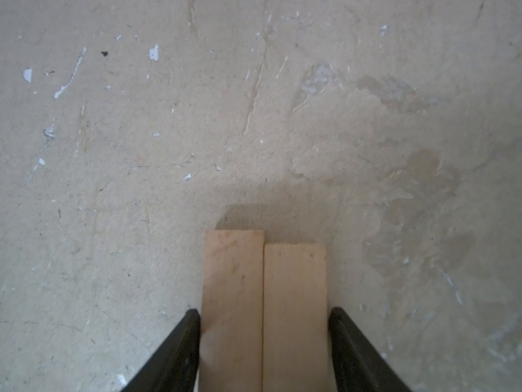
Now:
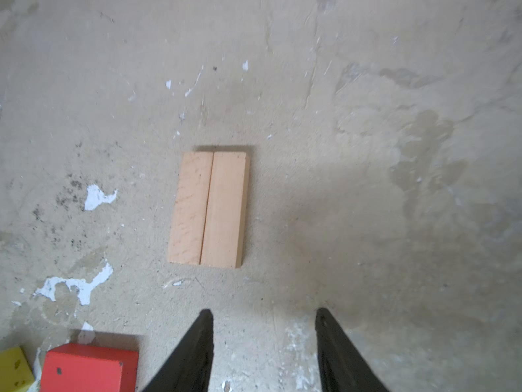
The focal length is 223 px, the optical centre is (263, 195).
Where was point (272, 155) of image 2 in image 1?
[190, 209]
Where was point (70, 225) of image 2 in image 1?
out of view
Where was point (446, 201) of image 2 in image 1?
[442, 296]
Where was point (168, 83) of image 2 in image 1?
[27, 73]
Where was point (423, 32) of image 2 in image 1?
[425, 21]
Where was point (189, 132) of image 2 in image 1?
[60, 161]
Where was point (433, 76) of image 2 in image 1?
[436, 95]
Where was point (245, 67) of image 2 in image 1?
[153, 56]
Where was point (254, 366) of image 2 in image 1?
out of view
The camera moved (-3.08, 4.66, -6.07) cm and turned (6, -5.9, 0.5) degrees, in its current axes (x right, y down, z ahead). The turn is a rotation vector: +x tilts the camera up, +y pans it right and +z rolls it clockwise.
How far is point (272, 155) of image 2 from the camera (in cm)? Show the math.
Match in image 1: (190, 209)
Lens distortion: small
With the camera's turn undone = (190, 209) rotated by (-6, 5.9, -0.5) degrees = (214, 233)
Parallax in y = 233 - 155 = 78 px
Pixels from centre = 233 - 195 = 38 px
Depth = (focal length * move down - pixels from centre * move ahead) / parallax = (223 * 4.66 - 38 * (-6.07)) / 78 = (1039.18 - (-230.66)) / 78 = 1269.84 / 78 = 16.3 cm
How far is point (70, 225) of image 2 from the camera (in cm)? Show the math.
Match in image 1: out of view, so can't triangulate
Depth by eye: about 18.6 cm
